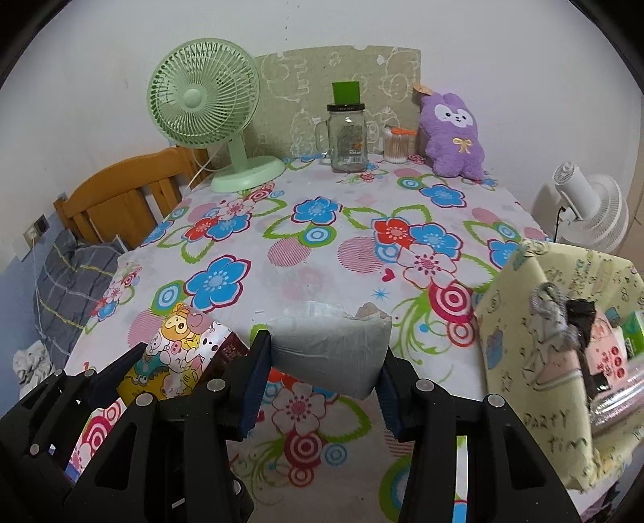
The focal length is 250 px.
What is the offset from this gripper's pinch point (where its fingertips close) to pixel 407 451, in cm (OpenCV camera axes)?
(5.9, 8.5, 0.3)

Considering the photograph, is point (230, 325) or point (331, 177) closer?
point (230, 325)

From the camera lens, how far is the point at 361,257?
0.277 m

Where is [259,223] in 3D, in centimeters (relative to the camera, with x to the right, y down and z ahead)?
(-9.1, -7.8, 35.7)

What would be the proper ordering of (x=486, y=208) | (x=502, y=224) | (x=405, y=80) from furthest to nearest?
1. (x=405, y=80)
2. (x=486, y=208)
3. (x=502, y=224)

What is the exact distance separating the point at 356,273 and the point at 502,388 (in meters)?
0.181

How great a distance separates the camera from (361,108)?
14.88 inches

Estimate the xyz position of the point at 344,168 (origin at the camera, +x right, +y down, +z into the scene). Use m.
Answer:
(0.048, -0.211, 0.454)

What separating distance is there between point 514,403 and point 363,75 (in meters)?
0.625

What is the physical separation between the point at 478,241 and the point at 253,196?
37.9cm

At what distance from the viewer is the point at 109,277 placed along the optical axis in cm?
62.3

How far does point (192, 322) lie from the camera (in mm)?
119

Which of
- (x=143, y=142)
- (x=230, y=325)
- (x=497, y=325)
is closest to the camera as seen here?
(x=497, y=325)

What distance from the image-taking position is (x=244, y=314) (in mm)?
237

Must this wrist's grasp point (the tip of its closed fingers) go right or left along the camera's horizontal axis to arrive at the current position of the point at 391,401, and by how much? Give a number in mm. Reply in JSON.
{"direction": "right", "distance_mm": 24}

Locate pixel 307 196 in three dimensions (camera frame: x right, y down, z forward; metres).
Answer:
(-0.022, -0.132, 0.402)

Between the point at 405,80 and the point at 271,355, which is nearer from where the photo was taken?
the point at 271,355

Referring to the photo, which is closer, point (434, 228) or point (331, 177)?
point (434, 228)

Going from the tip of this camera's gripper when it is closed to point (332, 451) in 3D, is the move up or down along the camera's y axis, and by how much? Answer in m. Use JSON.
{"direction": "down", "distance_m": 0.085}

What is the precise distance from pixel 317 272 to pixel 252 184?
29.7cm

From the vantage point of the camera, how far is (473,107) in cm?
42.1

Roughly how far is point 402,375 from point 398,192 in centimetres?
36.8

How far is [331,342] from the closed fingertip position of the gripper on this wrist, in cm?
3.4

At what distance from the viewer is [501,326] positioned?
0.462 feet

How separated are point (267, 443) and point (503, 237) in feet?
1.223

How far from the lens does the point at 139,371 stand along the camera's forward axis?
0.100 meters

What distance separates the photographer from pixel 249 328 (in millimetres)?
223
